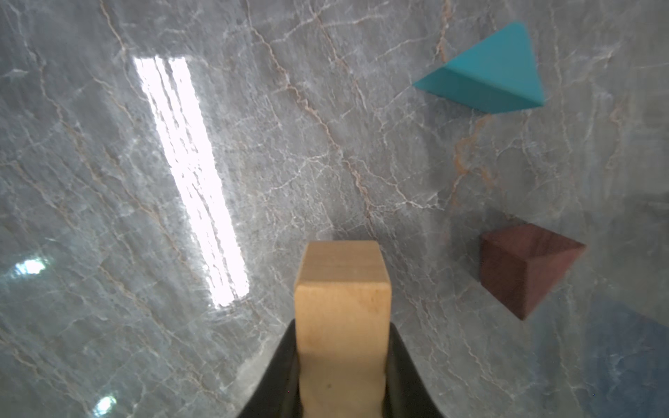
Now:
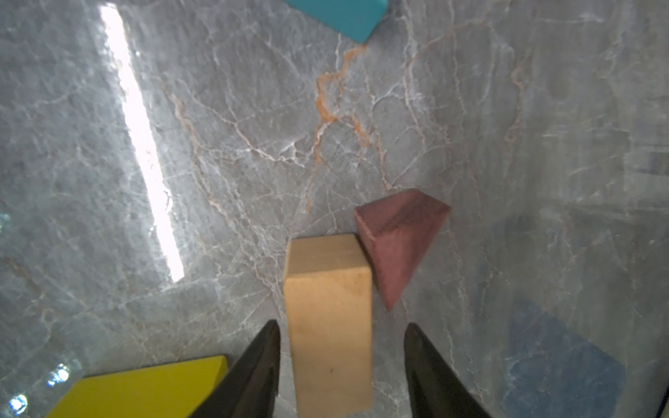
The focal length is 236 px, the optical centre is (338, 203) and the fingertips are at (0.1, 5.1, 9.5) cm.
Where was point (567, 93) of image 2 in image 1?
[661, 121]
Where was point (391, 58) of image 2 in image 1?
[511, 120]
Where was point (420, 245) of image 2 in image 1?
[560, 267]
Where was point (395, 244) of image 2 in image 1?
[541, 268]
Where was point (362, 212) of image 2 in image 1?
[495, 240]
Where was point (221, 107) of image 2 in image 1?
[387, 175]
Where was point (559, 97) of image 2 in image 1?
[654, 126]
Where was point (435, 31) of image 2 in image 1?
[546, 93]
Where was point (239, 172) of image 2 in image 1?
[397, 220]
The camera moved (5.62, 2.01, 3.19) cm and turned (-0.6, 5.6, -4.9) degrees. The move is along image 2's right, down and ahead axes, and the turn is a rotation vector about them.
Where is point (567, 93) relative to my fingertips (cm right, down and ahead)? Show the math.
Match in image 1: (661, 121)
Lens distortion: small
Corrected for the turn = (661, 121) rotated by (0.6, -5.6, 4.9) degrees = (608, 152)
Shift in y = 152 − 93 = 59 px
Pixels from centre = 152 − 203 = -51 px
Depth = (focal length × move down − pixels from centre × move ahead) / shift = (236 × 2.01 − (-51) × 3.19) / 59 = (474.36 − (-162.69)) / 59 = 637.05 / 59 = 10.8 cm
Right of the camera ≈ 10.5 cm
Down from the camera ≈ -4.7 cm
Offset = (right, down, depth) − fingertips = (10.5, -4.7, 10.8) − (0.1, 5.1, 9.5) = (10.4, -9.8, 1.3) cm
Between the fingers? no
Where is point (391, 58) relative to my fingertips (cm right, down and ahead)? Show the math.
Match in image 1: (511, 120)
Lens distortion: small
Corrected for the turn = (511, 120) rotated by (0.6, -5.6, 4.9) degrees = (484, 136)
Shift in x = 484 − 391 = 93 px
Pixels from centre = 484 − 338 = 146 px
Depth = (focal length × move right − pixels from centre × move ahead) / shift = (236 × 5.62 − 146 × 3.19) / 93 = (1326.32 − 465.74) / 93 = 860.58 / 93 = 9.3 cm
Right of the camera ≈ 2.1 cm
Down from the camera ≈ -5.3 cm
Offset = (right, down, depth) − fingertips = (2.1, -5.3, 9.3) − (0.1, 5.1, 9.5) = (2.0, -10.4, -0.2) cm
Between the fingers? no
